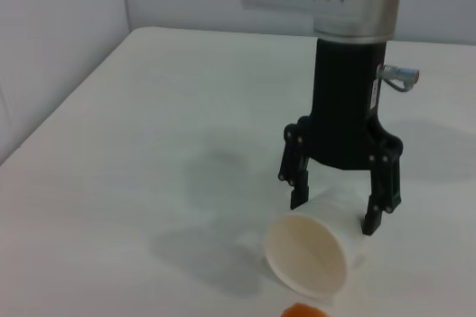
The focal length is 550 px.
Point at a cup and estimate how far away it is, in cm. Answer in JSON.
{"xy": [326, 229], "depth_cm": 39.5}
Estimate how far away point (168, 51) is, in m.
0.821
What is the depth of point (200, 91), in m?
0.718
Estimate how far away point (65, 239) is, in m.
0.483
